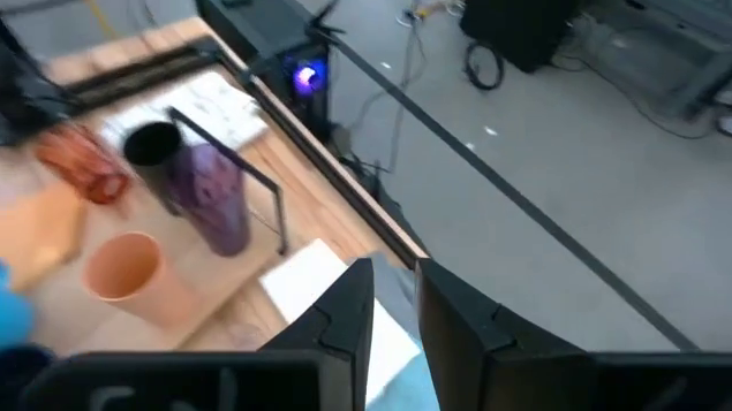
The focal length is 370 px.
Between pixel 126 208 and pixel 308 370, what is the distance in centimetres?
68.2

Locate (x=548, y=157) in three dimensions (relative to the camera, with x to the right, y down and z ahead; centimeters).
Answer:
(98.1, -26.0, 202.4)

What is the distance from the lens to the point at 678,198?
199.9cm

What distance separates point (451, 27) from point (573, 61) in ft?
2.801

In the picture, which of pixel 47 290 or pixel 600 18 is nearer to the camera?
pixel 47 290

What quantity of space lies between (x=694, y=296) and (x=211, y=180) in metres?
2.139

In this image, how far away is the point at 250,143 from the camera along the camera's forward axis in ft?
2.317

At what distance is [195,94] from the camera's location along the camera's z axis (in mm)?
726

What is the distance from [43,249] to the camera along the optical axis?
20.31 inches

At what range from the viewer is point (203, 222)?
444 millimetres

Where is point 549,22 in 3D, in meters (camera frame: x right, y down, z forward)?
(1.015, -1.015, 2.076)

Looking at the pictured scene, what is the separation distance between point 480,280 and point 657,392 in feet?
5.353

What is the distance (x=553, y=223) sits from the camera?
1.794m

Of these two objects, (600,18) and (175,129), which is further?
(600,18)

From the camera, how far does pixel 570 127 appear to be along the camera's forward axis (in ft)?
7.139

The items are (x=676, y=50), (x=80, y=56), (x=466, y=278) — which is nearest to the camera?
(x=80, y=56)

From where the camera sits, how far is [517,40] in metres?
2.257

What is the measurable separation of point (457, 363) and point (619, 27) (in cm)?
313.0

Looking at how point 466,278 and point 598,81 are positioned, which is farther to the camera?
point 598,81

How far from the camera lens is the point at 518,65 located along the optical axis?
2354mm

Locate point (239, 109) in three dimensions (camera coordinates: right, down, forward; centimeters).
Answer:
(-24.1, -18.1, 71.1)

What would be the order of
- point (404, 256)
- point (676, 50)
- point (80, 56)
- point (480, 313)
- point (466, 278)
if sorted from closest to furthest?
point (480, 313) < point (404, 256) < point (80, 56) < point (466, 278) < point (676, 50)

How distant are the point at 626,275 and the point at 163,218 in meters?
1.904
